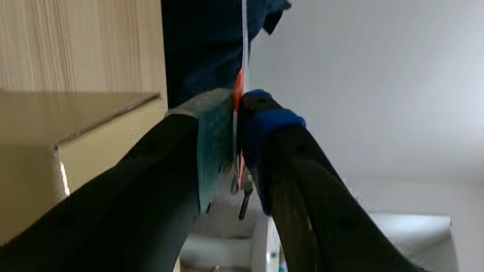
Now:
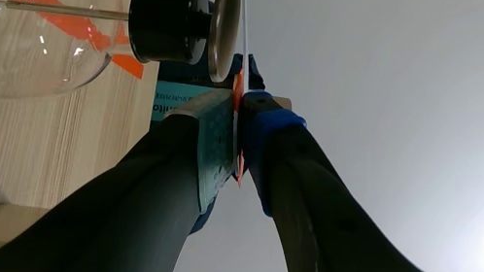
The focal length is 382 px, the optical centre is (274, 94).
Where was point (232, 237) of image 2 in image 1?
[277, 88]
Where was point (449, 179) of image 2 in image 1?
out of view
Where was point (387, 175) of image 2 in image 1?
[433, 10]
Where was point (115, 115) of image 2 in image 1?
out of view
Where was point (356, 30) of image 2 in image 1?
out of view
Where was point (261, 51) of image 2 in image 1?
out of view
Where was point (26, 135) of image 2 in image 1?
out of view
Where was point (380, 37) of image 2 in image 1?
out of view
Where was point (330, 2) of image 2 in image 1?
out of view
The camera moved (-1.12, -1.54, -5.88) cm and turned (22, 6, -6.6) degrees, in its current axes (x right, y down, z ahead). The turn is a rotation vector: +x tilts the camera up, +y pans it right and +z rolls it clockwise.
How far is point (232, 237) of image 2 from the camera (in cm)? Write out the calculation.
Match in image 1: (277, 88)
Lens distortion: small
With the camera's turn undone = (277, 88) rotated by (-22, -6, 6.6) degrees = (227, 240)
Disparity in x = 227 - 232 = -5 px, too small to triangulate
Depth by eye ≈ 158.0 cm
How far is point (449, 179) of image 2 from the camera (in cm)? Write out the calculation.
Match in image 1: out of view, so can't triangulate
Depth by eye ≈ 131.2 cm
